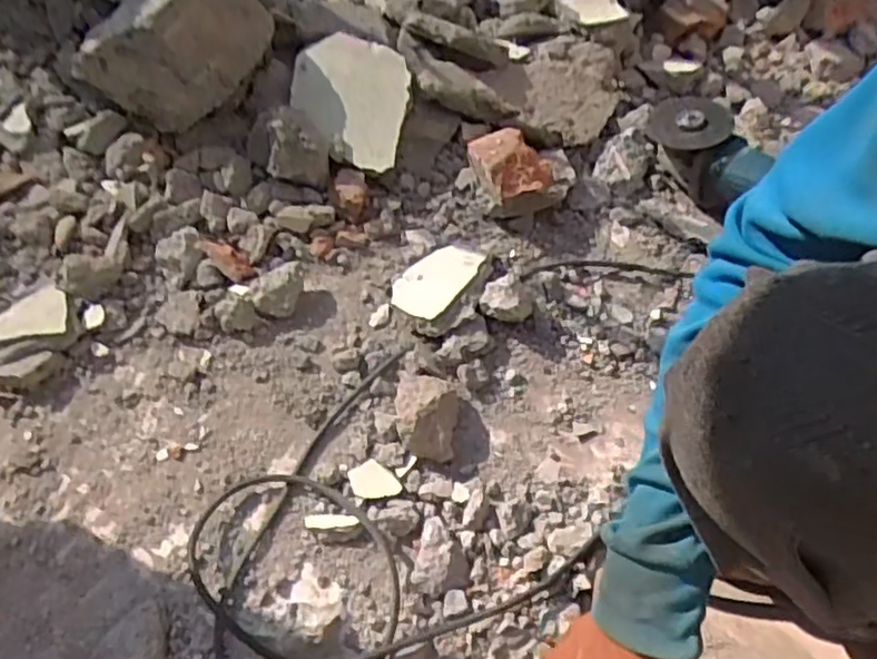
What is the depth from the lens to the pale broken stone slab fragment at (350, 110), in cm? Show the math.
Opposite edges: (352, 35), (352, 165)
True size parallel to the image plane ~ 14.3 cm
Size in the image = 165 - 35 = 130 px
Focal length ~ 710 px
Depth = focal length * true size / size in the image = 710 * 14.3 / 130 = 78.1 cm
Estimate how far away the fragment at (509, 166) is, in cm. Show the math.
Opposite edges: (481, 185), (547, 160)
True size parallel to the image plane ~ 7.6 cm
Size in the image = sqrt((547 - 481)**2 + (185 - 160)**2) = 71 px
Depth = focal length * true size / size in the image = 710 * 7.6 / 71 = 76.0 cm
